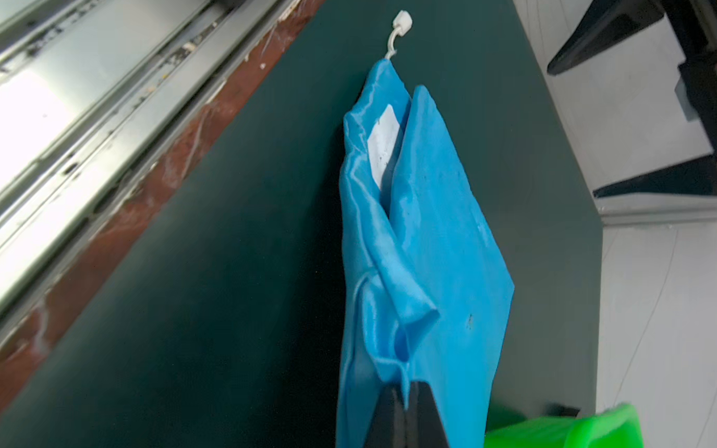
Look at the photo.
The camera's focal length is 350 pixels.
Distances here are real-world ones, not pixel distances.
distance between point column 70, row 159 and point column 527, row 10 - 0.596 metres
real distance point column 519, row 181 to point column 371, row 372 - 0.412 metres
farthest of point column 406, row 299 and point column 519, row 181 - point column 519, row 181
distance between point column 406, row 299 and point column 499, row 6 - 0.486 metres
range delta point column 527, row 10 minus point column 70, row 159 - 0.374 metres
depth at point column 235, row 77 - 0.183 metres
greater camera distance (point column 371, row 372, point column 499, row 6) - point column 499, row 6
